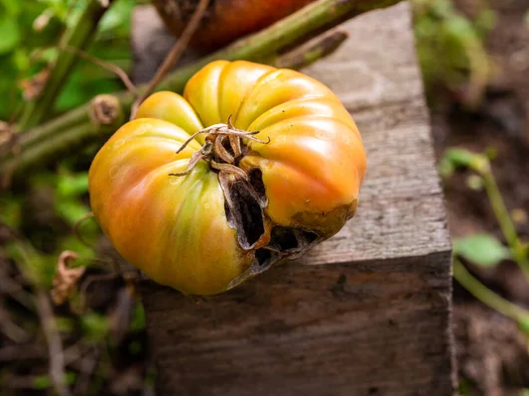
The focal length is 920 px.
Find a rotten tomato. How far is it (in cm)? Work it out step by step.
Location: (228, 176)
Endpoints: (99, 223), (355, 128)
Size in the image = √((355 − 99)² + (223 − 128)²) = 273 px
Actual size ≈ 8.8 cm
Distance = focal length × actual size ÷ size in the image = 920 × 8.8 ÷ 273 = 29.7 cm
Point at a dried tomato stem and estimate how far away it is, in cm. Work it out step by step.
Location: (219, 149)
Endpoints: (170, 174), (269, 137)
Size in the image = √((269 − 170)² + (174 − 137)²) = 106 px
Actual size ≈ 3.4 cm
Distance = focal length × actual size ÷ size in the image = 920 × 3.4 ÷ 106 = 29.5 cm
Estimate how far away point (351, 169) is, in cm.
29.4
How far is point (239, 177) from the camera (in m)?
0.30
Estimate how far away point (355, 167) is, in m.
0.30
